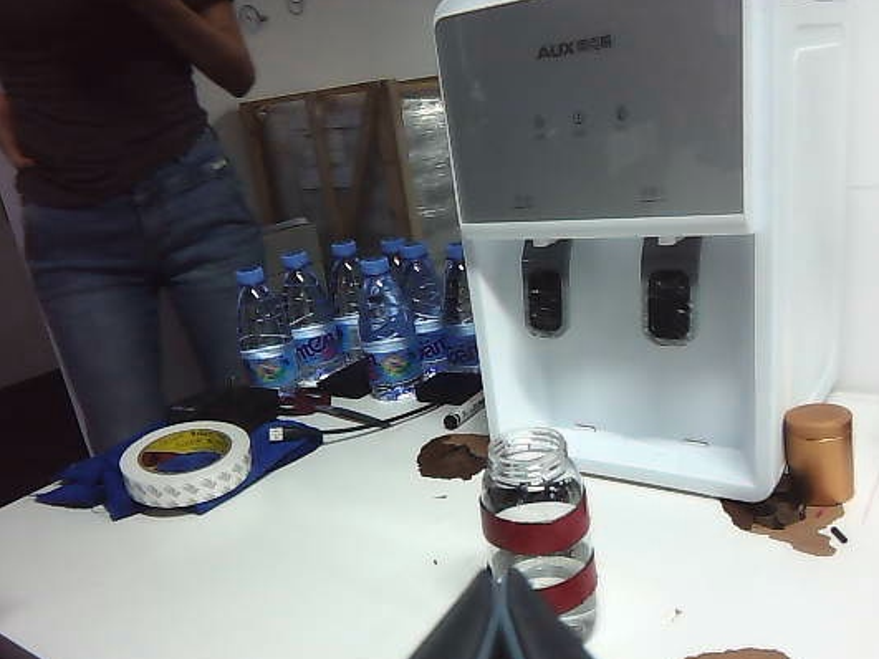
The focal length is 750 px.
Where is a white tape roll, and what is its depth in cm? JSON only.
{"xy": [153, 487], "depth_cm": 66.7}
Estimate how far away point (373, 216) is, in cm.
261.5
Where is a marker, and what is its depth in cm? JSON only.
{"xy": [454, 416], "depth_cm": 79.2}
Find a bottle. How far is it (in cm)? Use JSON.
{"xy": [307, 308], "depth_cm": 97.7}
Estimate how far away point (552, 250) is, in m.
0.594
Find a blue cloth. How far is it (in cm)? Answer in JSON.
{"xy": [95, 482], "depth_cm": 75.2}
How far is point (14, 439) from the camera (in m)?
3.009
